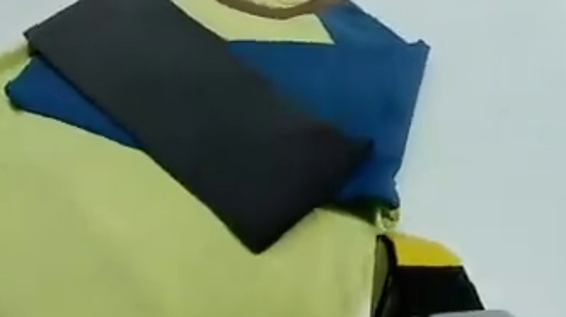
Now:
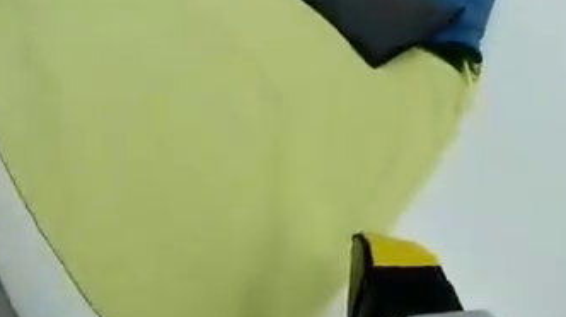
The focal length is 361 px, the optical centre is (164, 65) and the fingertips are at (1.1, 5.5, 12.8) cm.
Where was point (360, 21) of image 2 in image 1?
[238, 199]
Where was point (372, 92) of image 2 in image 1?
[260, 288]
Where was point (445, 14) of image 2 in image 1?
[348, 157]
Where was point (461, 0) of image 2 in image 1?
[371, 121]
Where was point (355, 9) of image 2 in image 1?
[231, 182]
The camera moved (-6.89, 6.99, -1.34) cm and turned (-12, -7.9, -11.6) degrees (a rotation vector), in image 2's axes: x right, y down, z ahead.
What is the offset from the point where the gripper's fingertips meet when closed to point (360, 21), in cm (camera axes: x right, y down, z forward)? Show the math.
Match in image 1: (238, 199)
Lens distortion: too large to triangulate
Depth ≈ 20.5 cm
Right of the camera ≈ 12.5 cm
Down from the camera ≈ -2.8 cm
Offset = (right, down, depth) - fingertips = (12.5, -2.8, 20.5) - (1.1, 5.5, 12.8) = (11.4, -8.3, 7.7) cm
Is that point where the fingertips would close? no
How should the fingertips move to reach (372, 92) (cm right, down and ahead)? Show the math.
Match in image 1: (260, 288)
Lens distortion: too large to triangulate
Depth ≈ 17.4 cm
Right of the camera ≈ 11.4 cm
Down from the camera ≈ 1.5 cm
Offset = (right, down, depth) - fingertips = (11.4, 1.5, 17.4) - (1.1, 5.5, 12.8) = (10.3, -4.0, 4.6) cm
Is that point where the fingertips would close? no
